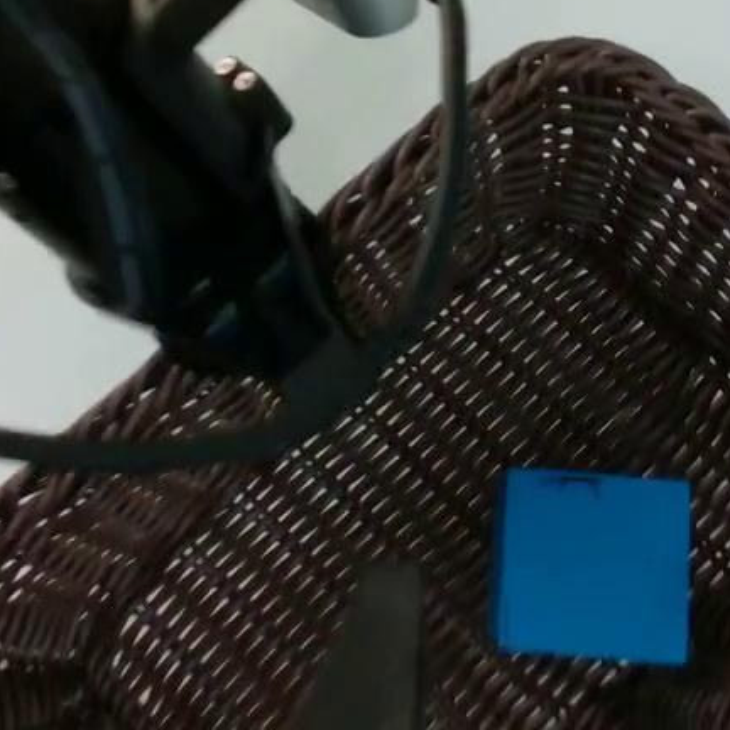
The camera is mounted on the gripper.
Query: To slide the basket at (663, 311) away from the centre of the photo, which side of it should you push on, right or left?
Result: left
Query: After turning this image 90 degrees to the left, is the small blue cube at (592, 578) in the bottom or top half?
Result: top
Query: Pulling the small blue cube at (592, 578) to centre it in the picture: is the trailing edge its left or right side?
Result: right
